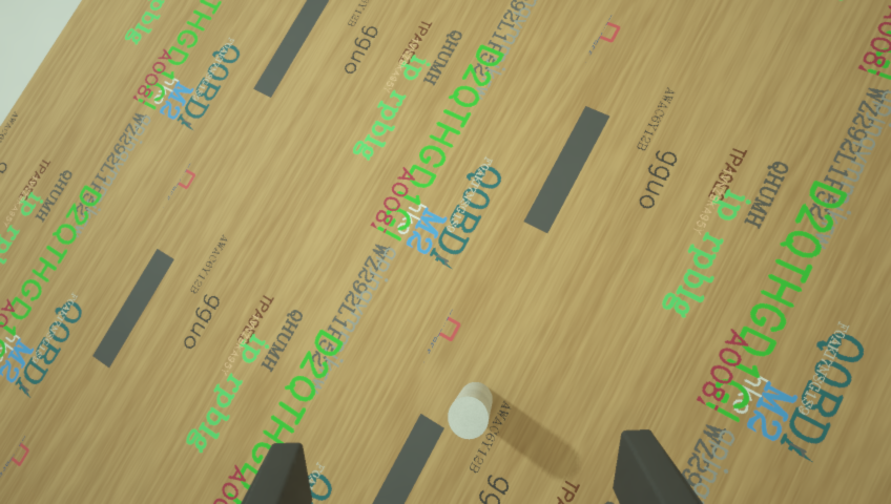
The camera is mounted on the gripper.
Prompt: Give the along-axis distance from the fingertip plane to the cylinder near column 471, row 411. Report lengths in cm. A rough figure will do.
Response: 8 cm

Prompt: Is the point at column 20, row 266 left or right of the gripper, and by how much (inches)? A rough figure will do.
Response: 14 in left

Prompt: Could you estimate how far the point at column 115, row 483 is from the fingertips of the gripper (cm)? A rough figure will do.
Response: 32 cm

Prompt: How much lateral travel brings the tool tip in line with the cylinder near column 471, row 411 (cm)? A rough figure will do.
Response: 1 cm right

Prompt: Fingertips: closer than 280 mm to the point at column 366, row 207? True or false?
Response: true

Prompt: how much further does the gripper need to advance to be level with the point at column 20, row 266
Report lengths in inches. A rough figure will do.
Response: 9 in

